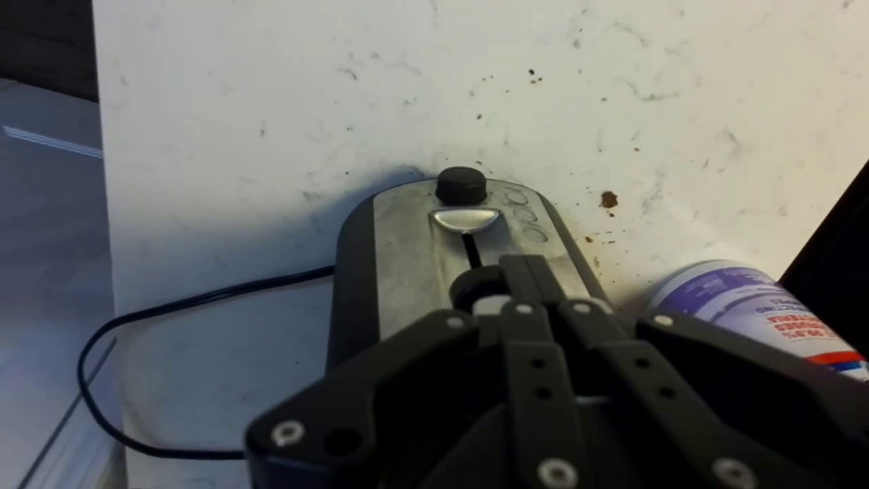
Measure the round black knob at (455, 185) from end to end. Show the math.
True size ~ 2.9 cm
Opposite edges: (436, 185), (485, 185)
Size in pixels = 485 - 436 = 49 px
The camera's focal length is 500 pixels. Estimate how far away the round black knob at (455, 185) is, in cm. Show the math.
Depth = focal length * true size / size in pixels = 500 * 2.9 / 49 = 29.6 cm
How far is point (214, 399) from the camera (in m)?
0.41
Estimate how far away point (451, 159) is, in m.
0.32
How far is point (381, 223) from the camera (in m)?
0.28
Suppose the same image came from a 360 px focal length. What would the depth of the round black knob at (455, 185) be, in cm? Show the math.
Depth = focal length * true size / size in pixels = 360 * 2.9 / 49 = 21.3 cm
